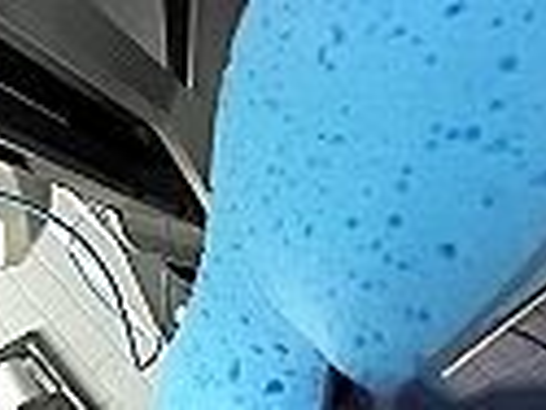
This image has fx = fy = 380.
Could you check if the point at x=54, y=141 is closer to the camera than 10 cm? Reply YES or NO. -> NO.
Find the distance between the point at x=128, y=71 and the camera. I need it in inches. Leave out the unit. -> 8.1
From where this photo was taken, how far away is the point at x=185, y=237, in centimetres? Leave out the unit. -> 33.0
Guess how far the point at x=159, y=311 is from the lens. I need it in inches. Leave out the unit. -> 20.5
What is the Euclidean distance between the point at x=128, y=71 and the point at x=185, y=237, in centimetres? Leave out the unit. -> 15.9
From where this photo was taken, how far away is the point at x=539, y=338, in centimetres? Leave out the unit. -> 62.3
